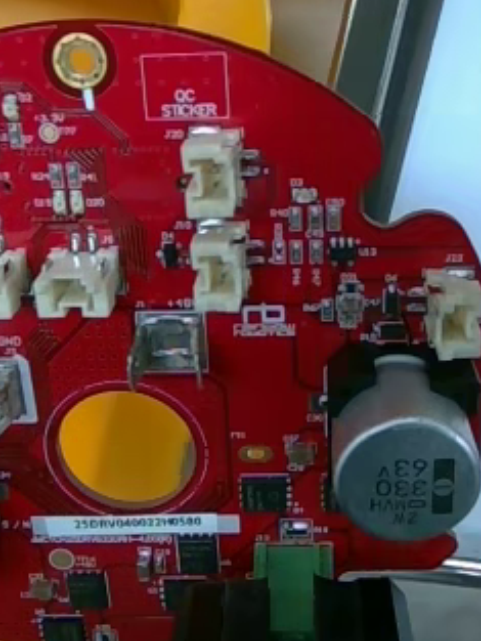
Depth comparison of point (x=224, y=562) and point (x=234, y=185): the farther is point (x=224, y=562).
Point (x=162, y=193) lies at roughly 0.097 metres from the camera.
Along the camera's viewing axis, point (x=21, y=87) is 0.092 metres out.
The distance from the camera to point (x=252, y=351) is 0.105 metres.
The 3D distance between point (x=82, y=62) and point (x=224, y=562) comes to 0.070 metres.
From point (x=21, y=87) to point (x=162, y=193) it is 0.020 metres.
